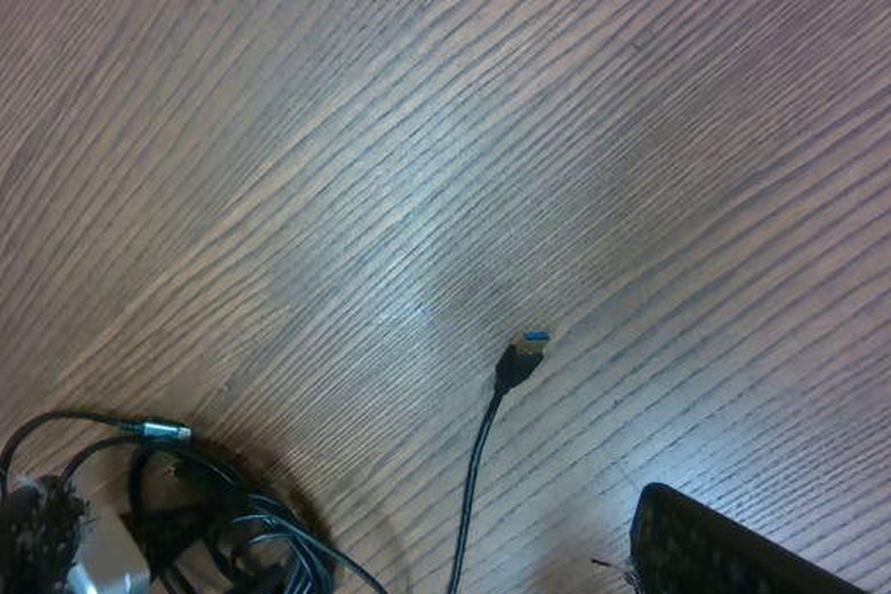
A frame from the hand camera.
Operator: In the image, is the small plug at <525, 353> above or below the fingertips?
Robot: above
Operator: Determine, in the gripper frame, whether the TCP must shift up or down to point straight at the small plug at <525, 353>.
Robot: down
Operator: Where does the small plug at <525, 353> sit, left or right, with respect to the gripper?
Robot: right
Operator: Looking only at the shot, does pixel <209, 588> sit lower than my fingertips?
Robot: yes
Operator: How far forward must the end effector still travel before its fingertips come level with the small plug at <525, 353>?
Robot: 0.180 m
